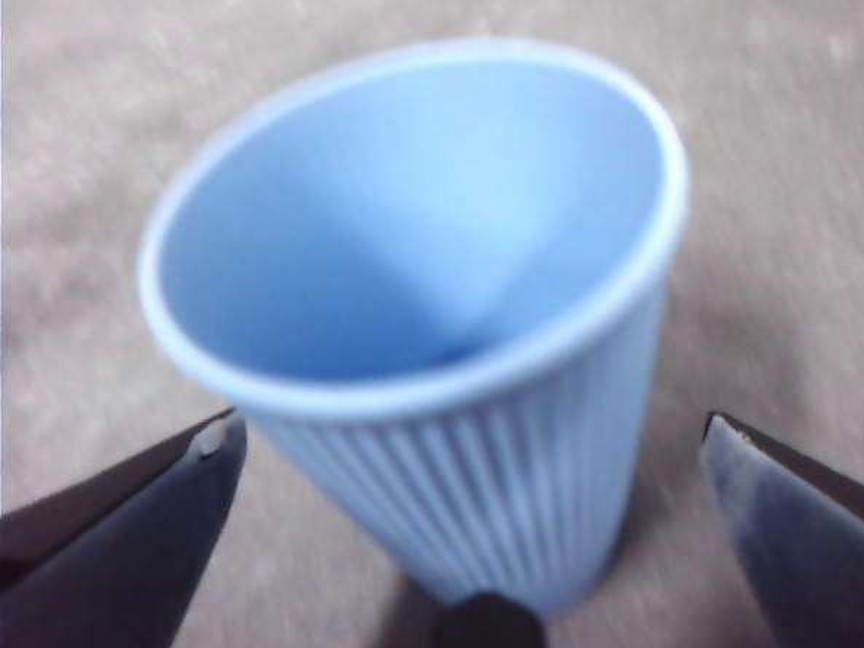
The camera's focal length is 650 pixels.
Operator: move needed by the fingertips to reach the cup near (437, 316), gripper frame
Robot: 1.0 centimetres to the left; 0.8 centimetres up; 3.7 centimetres forward
